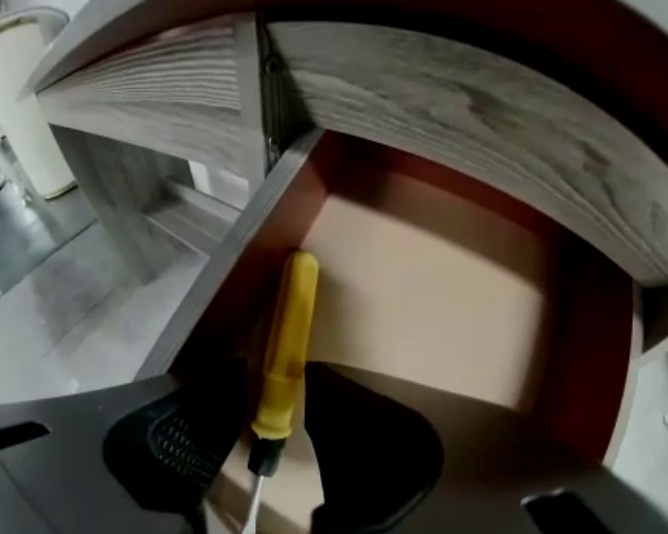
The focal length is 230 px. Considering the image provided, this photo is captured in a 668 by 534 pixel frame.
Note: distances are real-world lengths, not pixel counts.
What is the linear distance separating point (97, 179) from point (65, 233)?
281mm

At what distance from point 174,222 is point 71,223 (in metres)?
0.406

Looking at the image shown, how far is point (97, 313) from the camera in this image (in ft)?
1.900

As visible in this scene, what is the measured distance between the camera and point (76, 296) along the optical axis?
1.600 ft

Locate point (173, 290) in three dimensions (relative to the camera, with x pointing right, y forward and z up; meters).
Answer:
(-0.582, 0.721, -0.097)

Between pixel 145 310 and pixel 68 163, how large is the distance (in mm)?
550

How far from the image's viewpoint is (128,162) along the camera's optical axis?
44.2 cm

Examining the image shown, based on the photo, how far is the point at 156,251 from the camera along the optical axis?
692mm

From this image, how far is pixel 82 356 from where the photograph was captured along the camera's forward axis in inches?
19.11

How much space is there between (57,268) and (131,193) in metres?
0.352

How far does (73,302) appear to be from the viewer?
48.3 centimetres

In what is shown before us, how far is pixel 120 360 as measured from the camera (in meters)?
0.533

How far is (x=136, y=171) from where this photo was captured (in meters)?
0.480

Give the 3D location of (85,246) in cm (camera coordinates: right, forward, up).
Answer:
(-76.0, 46.3, 4.7)

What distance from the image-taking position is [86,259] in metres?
0.484

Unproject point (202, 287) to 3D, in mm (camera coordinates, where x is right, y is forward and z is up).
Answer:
(-50, 80, -9)
